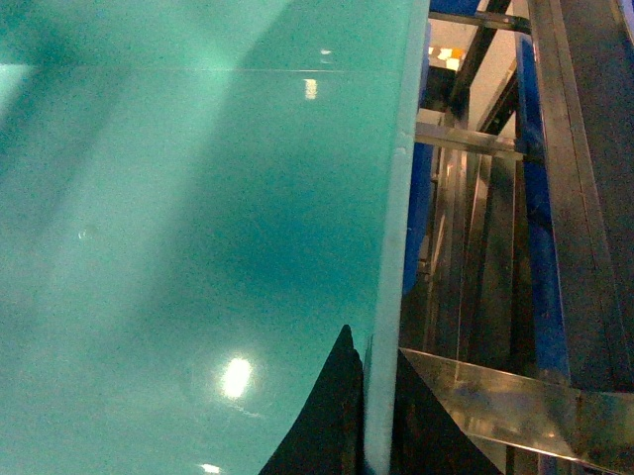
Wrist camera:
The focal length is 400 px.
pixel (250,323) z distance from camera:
16 centimeters.
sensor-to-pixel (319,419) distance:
7 centimeters.
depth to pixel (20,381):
17 centimeters.
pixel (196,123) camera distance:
20 centimeters.
